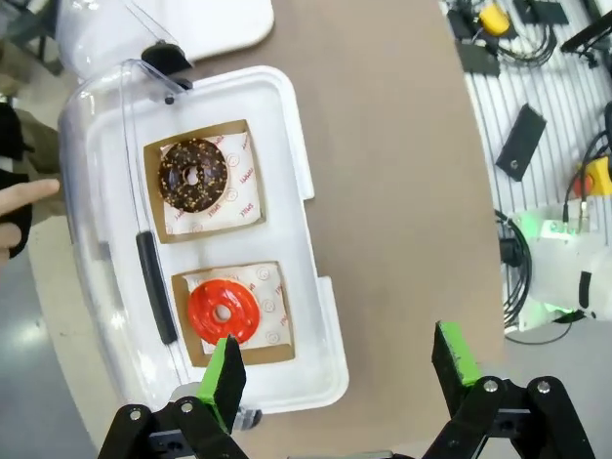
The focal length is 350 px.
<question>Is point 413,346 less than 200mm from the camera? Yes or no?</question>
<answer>No.</answer>
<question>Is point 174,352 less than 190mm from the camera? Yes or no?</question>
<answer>No.</answer>
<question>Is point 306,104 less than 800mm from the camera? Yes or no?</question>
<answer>Yes.</answer>
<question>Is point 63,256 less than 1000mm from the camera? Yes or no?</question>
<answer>No.</answer>
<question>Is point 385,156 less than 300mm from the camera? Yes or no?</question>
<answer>No.</answer>
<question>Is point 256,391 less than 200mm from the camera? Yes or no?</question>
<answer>No.</answer>
